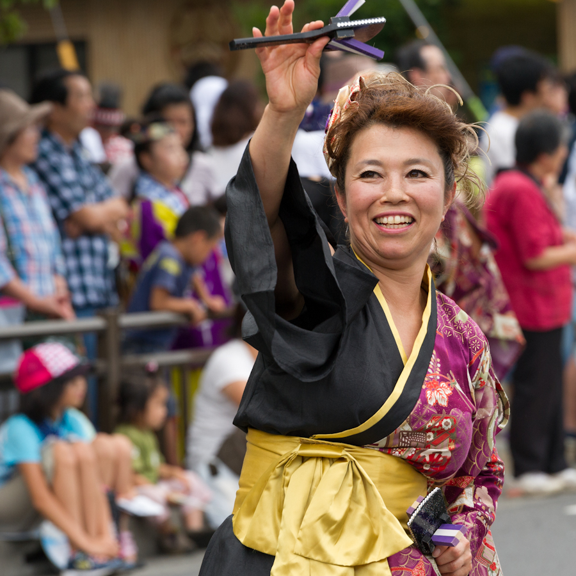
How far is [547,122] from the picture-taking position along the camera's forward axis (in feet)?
34.0

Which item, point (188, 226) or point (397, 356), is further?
point (188, 226)

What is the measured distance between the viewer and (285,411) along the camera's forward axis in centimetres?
339

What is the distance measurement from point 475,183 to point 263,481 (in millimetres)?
921

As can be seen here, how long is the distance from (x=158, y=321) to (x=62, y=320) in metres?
0.67

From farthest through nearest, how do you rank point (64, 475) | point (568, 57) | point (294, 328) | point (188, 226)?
point (568, 57) → point (188, 226) → point (64, 475) → point (294, 328)

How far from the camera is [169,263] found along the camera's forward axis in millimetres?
9844

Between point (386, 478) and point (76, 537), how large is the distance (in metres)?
4.43

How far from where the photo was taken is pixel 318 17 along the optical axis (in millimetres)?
26437

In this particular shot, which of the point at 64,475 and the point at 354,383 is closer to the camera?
the point at 354,383

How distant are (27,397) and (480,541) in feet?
14.5

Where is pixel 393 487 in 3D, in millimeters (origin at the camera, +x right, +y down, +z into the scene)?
(201, 379, 3467)

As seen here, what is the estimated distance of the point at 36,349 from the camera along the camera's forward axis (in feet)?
26.7

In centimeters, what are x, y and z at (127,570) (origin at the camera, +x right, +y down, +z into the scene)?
(-72, 126, 815)

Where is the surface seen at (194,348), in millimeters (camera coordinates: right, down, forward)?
(-529, 344, 10359)

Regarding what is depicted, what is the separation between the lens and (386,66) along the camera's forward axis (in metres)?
11.0

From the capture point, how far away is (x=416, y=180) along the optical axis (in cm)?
353

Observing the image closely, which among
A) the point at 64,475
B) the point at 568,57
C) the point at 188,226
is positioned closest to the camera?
the point at 64,475

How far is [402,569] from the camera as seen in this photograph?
3414 mm

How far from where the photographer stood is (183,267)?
10.0 m

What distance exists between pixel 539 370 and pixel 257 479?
7.21 m

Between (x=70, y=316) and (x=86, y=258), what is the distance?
0.80m

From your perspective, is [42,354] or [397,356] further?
[42,354]
